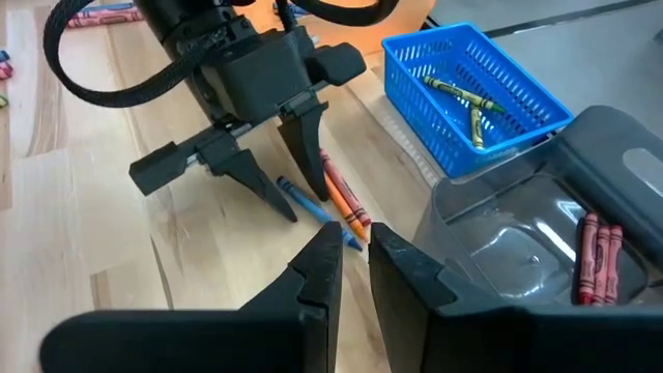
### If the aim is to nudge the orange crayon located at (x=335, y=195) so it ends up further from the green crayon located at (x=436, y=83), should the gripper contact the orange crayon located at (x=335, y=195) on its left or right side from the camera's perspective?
Right

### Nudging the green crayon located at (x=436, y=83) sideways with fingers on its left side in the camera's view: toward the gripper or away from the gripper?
Away from the gripper

